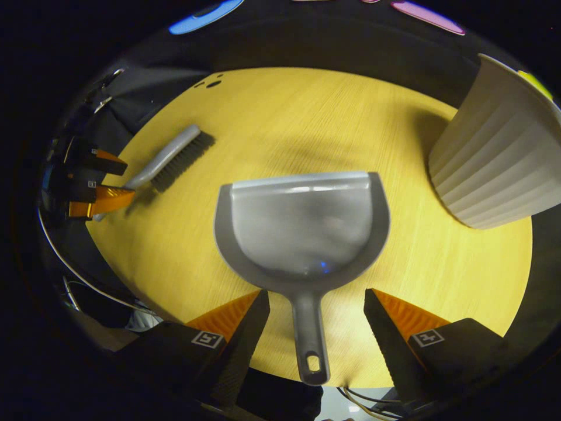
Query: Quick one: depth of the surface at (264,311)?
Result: 0.132 metres from the camera.
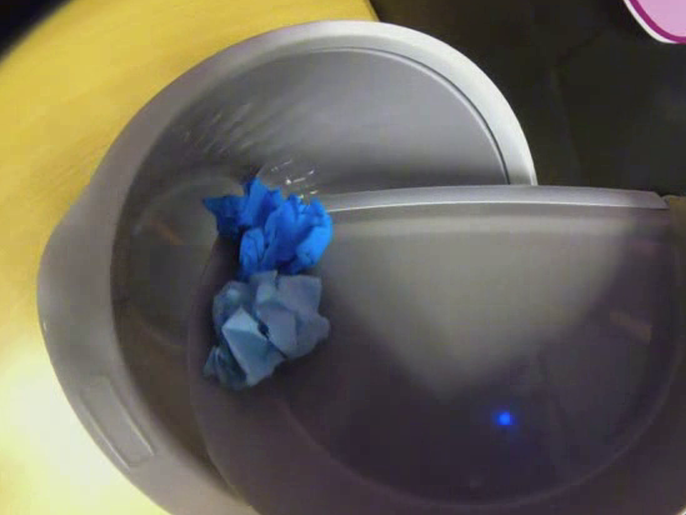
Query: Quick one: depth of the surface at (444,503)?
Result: 0.112 metres from the camera.
